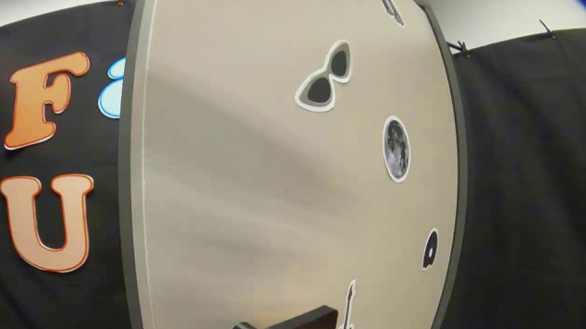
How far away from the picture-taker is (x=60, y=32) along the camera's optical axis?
2.136 ft

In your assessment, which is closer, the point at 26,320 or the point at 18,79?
the point at 26,320

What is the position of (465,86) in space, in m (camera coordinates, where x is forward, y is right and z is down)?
(1.018, 0.685, -0.382)

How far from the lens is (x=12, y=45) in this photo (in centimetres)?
59.8

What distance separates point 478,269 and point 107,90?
131.9 centimetres

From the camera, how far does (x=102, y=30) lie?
2.247 feet

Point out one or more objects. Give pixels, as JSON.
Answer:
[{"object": "shoe cabinet door", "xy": [271, 181]}]

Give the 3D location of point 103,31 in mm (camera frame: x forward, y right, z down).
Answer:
(685, -509, -487)

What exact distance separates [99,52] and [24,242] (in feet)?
2.078

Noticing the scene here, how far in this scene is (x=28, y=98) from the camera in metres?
0.590

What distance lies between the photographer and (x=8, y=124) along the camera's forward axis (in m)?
0.562

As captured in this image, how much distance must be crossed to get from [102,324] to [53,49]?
93.0 centimetres

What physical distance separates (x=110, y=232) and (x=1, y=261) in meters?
0.380

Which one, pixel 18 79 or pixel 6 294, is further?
pixel 18 79

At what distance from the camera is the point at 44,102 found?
23.73 inches

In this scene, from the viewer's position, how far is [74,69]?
0.641 m

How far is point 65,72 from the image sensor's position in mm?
633
